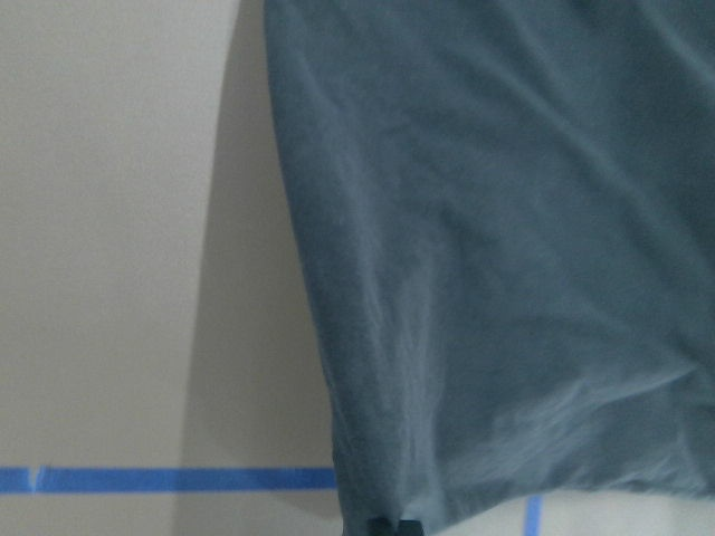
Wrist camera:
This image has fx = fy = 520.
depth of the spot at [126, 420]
19.8 cm

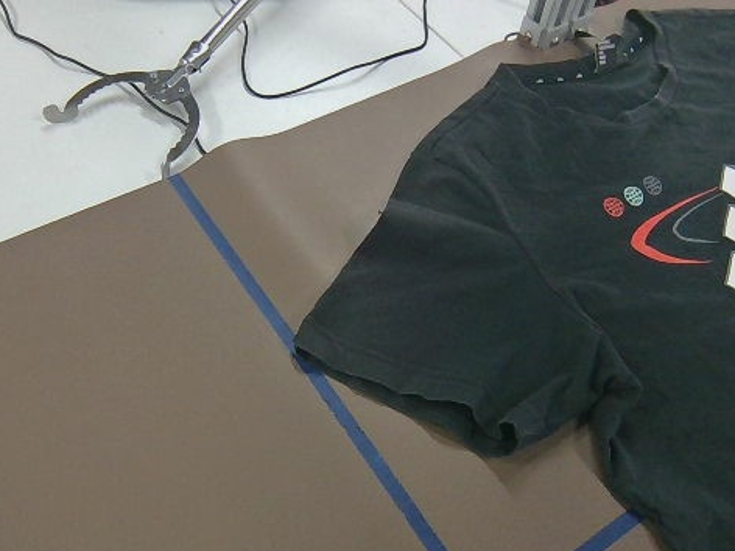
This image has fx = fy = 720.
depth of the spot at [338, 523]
42.5 cm

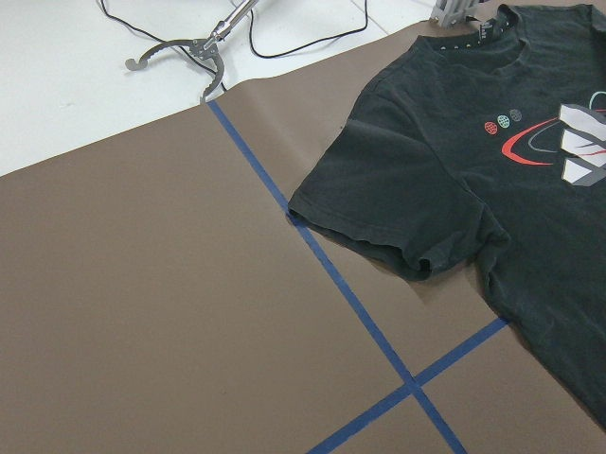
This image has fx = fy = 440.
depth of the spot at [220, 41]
77.3 cm

